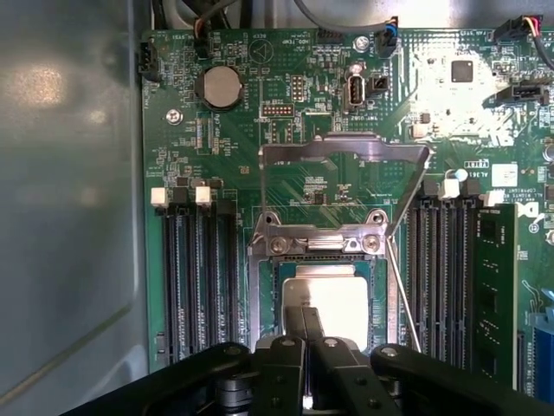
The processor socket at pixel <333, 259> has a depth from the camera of 17.0 cm.
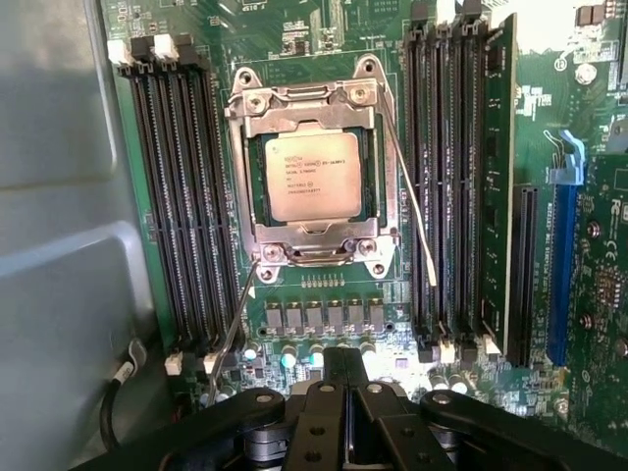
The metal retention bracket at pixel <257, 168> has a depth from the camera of 18.0 cm.
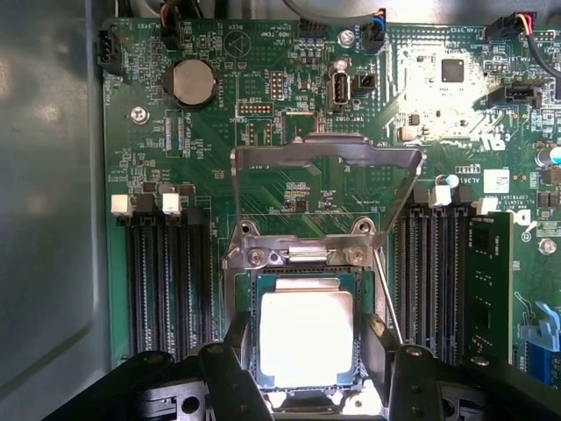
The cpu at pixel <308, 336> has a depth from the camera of 15.6 cm.
